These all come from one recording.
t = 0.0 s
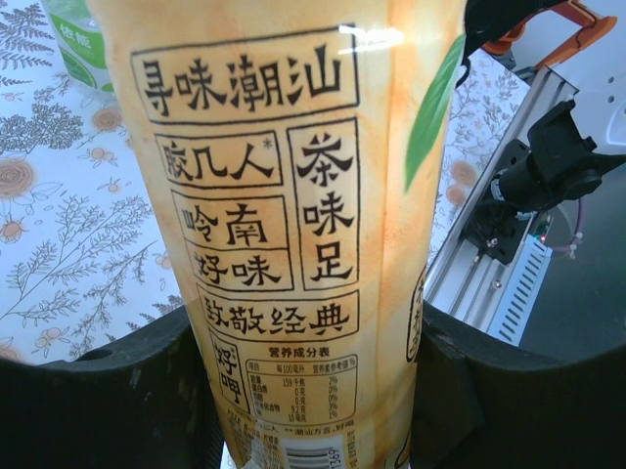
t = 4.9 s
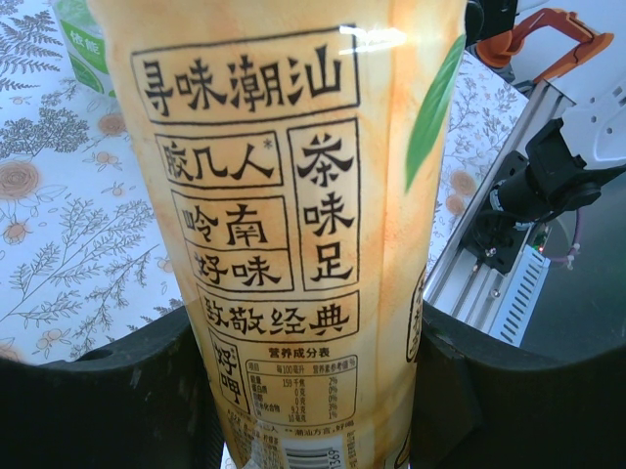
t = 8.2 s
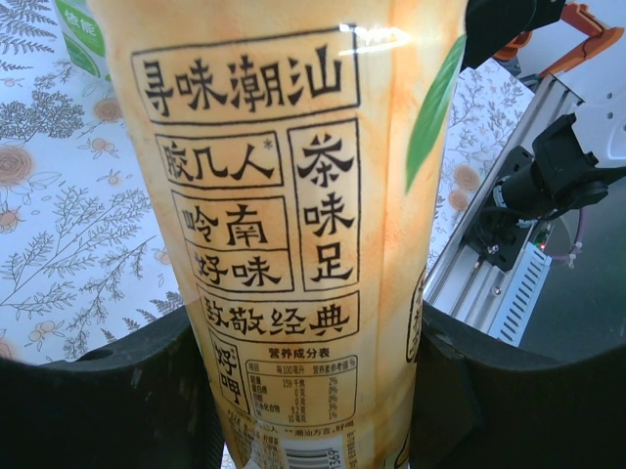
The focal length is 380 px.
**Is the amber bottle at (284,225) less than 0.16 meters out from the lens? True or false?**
true

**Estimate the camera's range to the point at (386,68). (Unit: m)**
0.058

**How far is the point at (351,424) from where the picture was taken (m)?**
0.092

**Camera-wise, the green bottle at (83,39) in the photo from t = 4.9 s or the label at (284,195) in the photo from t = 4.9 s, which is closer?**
label

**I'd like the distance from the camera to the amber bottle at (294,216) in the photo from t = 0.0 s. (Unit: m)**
0.065

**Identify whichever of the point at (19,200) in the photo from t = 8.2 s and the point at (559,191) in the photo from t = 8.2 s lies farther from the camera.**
point at (559,191) in the photo from t = 8.2 s

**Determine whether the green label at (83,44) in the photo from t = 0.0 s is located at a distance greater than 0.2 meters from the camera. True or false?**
true

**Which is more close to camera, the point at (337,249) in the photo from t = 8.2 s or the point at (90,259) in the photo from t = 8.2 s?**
point at (337,249) in the photo from t = 8.2 s

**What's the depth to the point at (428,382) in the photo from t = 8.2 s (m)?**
0.091

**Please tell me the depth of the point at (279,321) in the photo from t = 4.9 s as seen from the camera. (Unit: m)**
0.078

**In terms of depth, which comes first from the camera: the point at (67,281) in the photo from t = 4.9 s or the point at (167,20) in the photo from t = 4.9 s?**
point at (167,20) in the photo from t = 4.9 s

